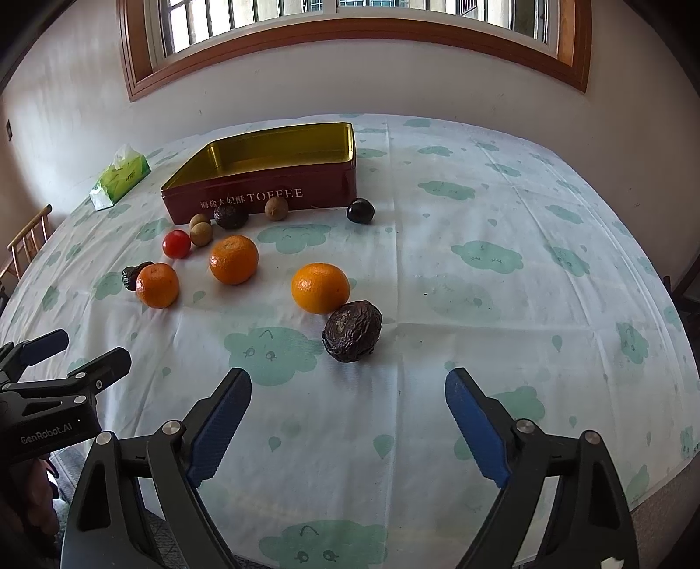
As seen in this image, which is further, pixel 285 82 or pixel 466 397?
pixel 285 82

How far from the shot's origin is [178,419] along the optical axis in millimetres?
138

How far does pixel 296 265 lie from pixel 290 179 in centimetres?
9.6

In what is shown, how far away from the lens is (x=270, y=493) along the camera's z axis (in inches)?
4.50

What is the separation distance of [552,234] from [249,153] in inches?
17.97

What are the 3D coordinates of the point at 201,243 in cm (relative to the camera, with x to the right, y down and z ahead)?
(-14.9, -5.4, 23.9)

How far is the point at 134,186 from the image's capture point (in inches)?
15.93

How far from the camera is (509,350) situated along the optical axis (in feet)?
0.537

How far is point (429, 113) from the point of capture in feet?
1.969

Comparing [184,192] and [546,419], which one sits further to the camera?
[184,192]

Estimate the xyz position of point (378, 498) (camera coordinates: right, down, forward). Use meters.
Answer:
(0.016, 0.106, 0.112)

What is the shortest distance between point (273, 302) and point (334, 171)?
0.142 m

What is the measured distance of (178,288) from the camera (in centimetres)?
20.0

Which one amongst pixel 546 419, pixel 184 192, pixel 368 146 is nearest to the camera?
pixel 546 419

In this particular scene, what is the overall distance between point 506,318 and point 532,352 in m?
0.033

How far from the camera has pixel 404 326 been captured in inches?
7.08

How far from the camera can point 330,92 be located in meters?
0.591

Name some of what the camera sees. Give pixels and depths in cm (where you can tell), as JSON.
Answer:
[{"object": "dark cherry-like fruit", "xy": [360, 210], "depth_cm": 24.2}, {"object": "bench", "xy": [28, 242]}, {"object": "toffee tin", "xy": [280, 175], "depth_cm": 24.3}, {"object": "red tomato", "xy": [176, 244], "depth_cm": 22.3}]
